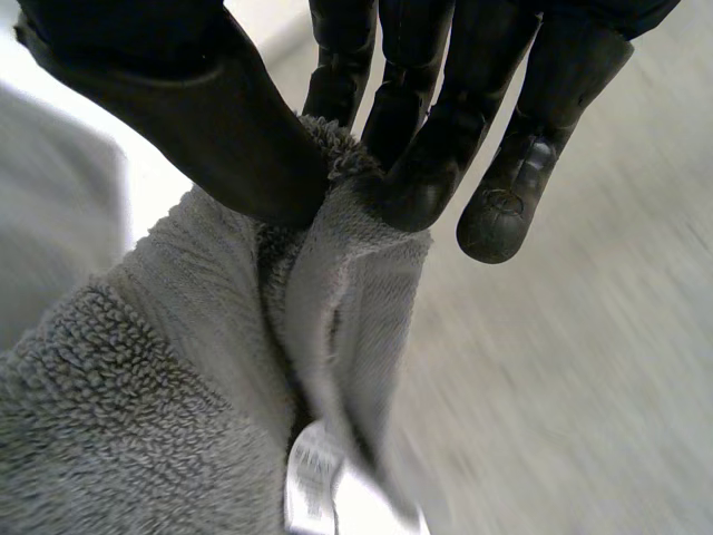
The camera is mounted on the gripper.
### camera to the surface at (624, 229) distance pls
The camera is 515 mm from the surface at (624, 229).

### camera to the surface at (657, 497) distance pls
The camera is 450 mm from the surface at (657, 497).

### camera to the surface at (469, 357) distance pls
The camera is 562 mm from the surface at (469, 357).

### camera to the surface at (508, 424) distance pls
The camera is 525 mm from the surface at (508, 424).

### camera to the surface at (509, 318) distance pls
The camera is 551 mm from the surface at (509, 318).

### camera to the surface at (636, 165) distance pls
The camera is 524 mm from the surface at (636, 165).

